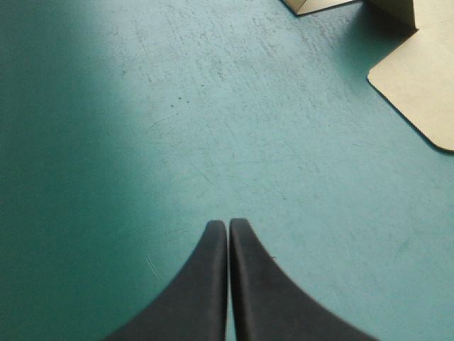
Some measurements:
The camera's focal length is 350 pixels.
Determine if the box at [418, 85] is positioned left of the end effector.
No
I need the approach-axis distance from the fingertips to the box at [418, 85]. Answer in cm. Leave out the unit.
27.0
